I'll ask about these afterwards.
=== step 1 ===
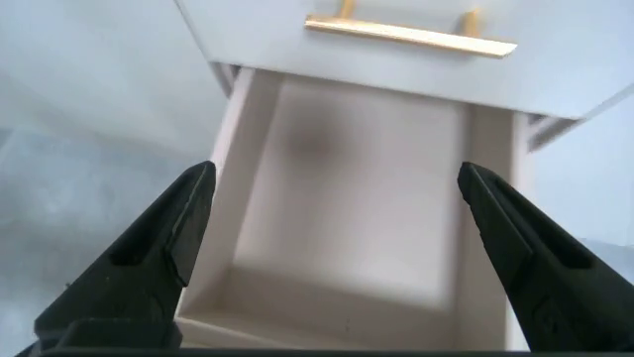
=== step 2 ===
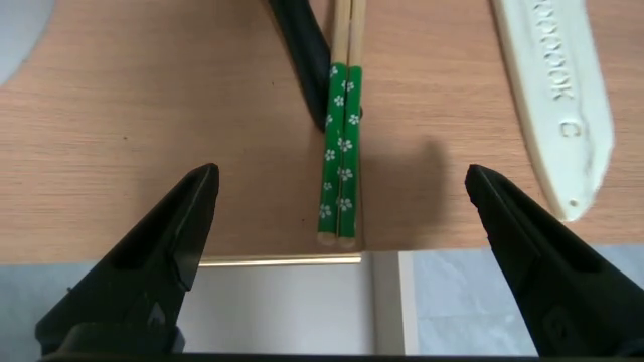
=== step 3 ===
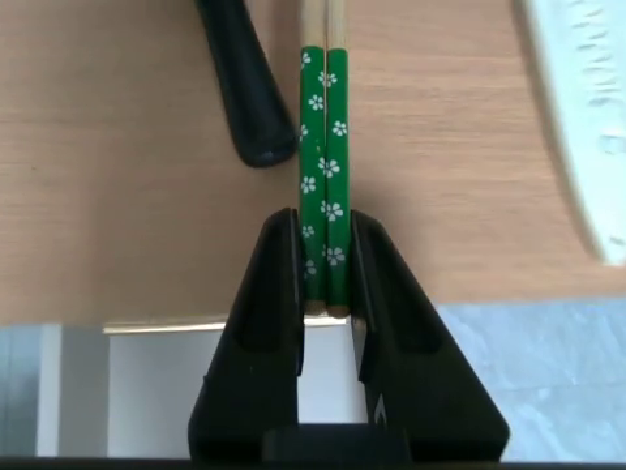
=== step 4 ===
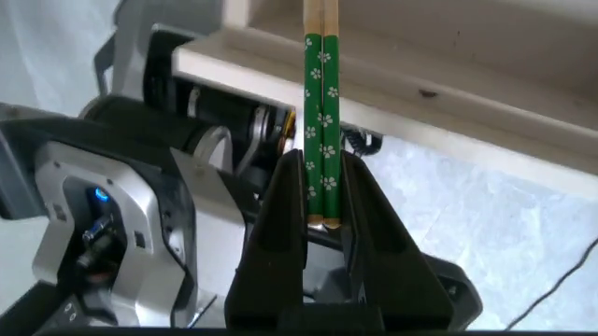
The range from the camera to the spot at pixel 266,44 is 24.3 cm.
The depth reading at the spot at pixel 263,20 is 27.0 cm.
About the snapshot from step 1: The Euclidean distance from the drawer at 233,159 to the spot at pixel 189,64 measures 12.2 cm.
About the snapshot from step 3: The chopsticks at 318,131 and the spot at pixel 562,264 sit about 13.6 cm from each other.
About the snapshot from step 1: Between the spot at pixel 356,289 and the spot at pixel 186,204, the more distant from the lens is the spot at pixel 356,289.
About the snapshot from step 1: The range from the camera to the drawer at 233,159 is 40.4 cm.
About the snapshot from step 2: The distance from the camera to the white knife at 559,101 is 19.6 cm.
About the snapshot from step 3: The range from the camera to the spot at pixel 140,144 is 18.0 cm.
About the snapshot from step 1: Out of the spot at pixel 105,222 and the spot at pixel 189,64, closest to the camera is the spot at pixel 189,64.
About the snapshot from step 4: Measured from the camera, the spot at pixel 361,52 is 26.2 cm away.
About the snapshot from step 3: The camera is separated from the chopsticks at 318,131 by 13.8 cm.
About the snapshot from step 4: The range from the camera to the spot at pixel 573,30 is 30.5 cm.
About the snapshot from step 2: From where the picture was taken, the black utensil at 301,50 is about 18.0 cm away.
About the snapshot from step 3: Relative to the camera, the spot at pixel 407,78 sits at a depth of 20.3 cm.
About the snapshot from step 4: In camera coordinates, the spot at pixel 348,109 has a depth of 21.5 cm.
